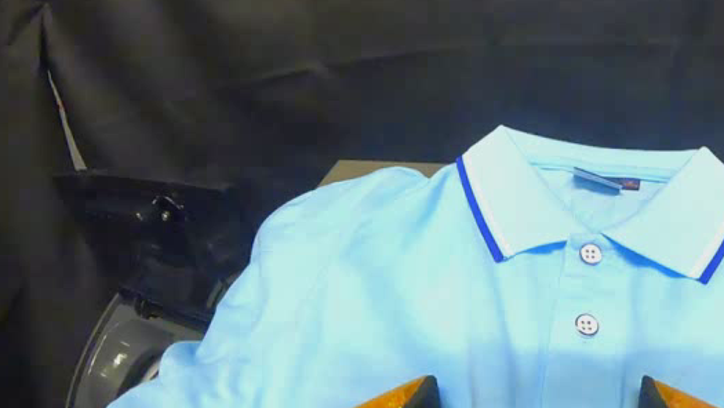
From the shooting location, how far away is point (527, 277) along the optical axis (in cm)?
18.7

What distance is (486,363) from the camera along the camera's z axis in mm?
158

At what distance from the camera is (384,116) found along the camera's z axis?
81.6cm

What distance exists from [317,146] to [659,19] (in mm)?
658

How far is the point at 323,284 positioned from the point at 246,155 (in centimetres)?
70.9

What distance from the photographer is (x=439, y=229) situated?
226 millimetres

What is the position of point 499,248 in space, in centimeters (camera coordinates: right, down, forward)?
(6.3, 2.4, 20.0)

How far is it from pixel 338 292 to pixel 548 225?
10.5cm

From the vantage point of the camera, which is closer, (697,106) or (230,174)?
(697,106)

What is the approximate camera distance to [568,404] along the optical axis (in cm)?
13.3

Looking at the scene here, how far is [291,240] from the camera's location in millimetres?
247

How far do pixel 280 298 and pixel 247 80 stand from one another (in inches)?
27.18

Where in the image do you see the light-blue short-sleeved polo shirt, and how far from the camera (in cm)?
(566, 352), 15.0 cm

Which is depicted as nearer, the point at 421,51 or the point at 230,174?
the point at 421,51

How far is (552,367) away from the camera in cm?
14.7

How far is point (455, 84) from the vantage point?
0.754 meters

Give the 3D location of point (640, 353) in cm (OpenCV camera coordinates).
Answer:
(10.1, 6.7, 13.9)
